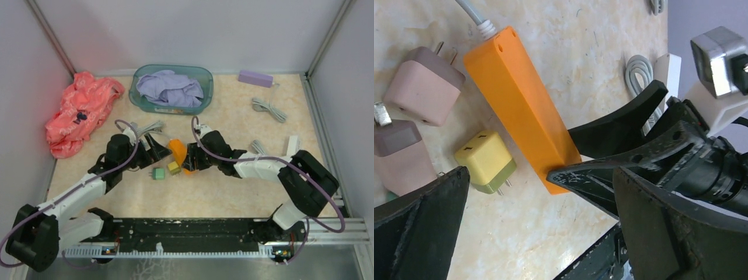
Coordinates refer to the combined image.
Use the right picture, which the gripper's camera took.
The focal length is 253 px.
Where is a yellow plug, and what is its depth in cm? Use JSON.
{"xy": [485, 160], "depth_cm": 21.7}
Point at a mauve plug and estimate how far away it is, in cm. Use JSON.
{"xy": [400, 154], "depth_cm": 15.2}
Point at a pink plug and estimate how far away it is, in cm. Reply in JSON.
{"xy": [423, 94], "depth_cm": 17.5}
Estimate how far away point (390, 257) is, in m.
0.071
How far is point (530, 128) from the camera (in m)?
0.205
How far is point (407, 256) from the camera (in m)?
0.080
